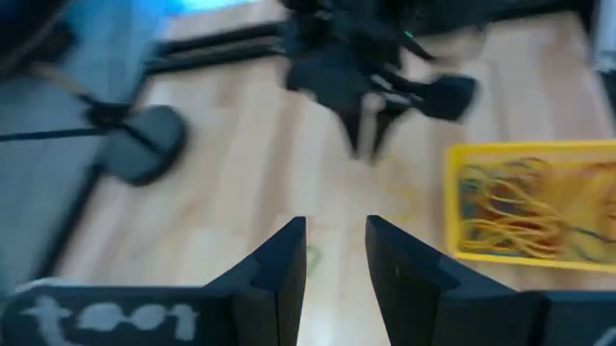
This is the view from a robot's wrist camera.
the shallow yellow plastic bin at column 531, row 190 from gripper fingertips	28.4 cm
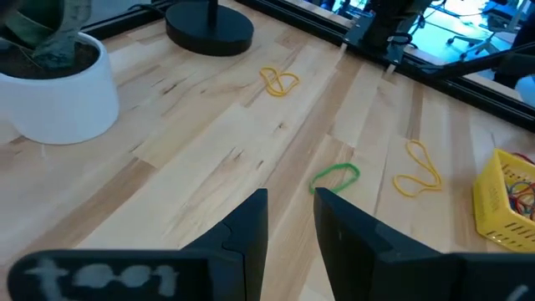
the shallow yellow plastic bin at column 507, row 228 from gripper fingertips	31.0 cm
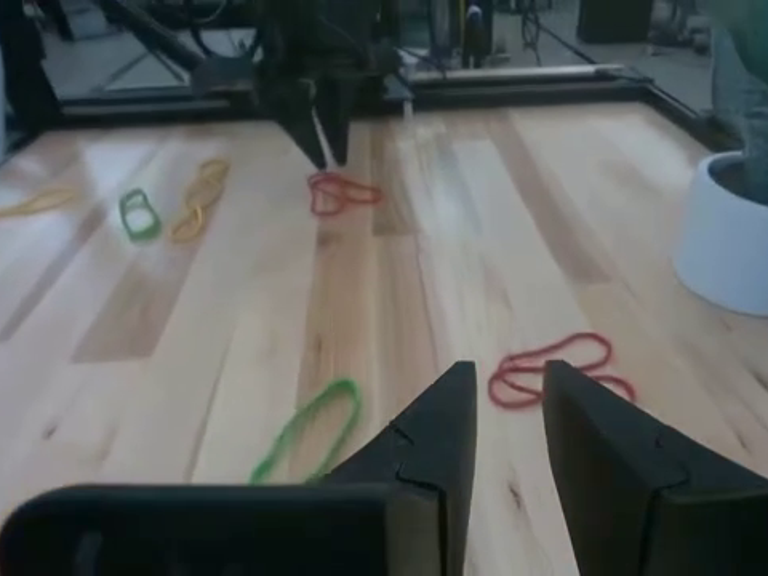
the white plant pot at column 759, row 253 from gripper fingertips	26.8 cm
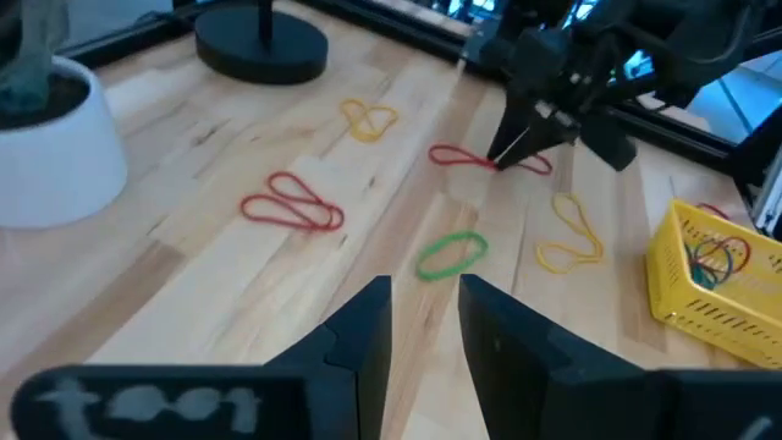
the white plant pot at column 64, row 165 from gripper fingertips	26.0 cm
